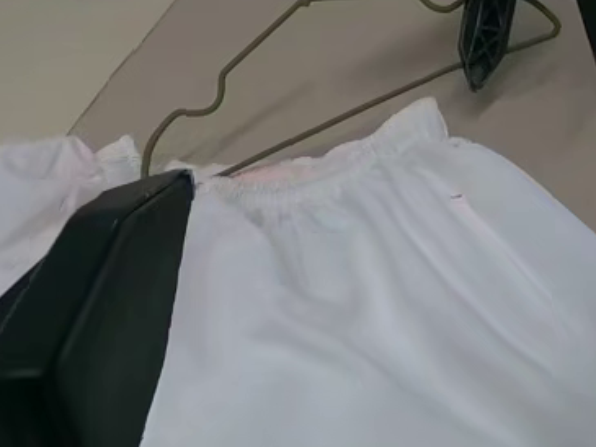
[request] Give me the direct distance from the spot at (379, 310) to the gathered waistband located at (343, 168).
[a] 6.7 centimeters [b] 11.0 centimeters
[reply] b
[request] From the camera, how far is the gathered waistband located at (343, 168)?
[a] 69.5 centimeters [b] 125.1 centimeters [c] 38.6 centimeters
[reply] c
[request] What's the distance from my viewpoint to the spot at (333, 237)?
[a] 18.0 centimeters [b] 4.9 centimeters [c] 34.4 centimeters [d] 9.4 centimeters
[reply] c
[request] Kindly provide the distance between the spot at (333, 237) and the spot at (31, 175).
[a] 14.2 centimeters [b] 22.2 centimeters
[reply] b
